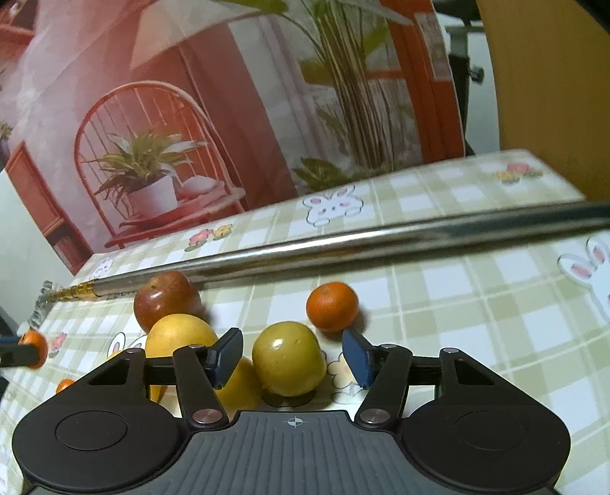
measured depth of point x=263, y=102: 0.482 m.
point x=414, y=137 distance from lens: 0.490 m.
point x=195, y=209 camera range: 0.639 m.
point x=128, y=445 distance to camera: 0.040 m.
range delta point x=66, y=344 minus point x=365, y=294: 0.098 m.
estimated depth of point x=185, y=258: 0.376 m.
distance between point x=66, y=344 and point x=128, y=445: 0.428 m.
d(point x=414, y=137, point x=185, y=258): 0.472 m.
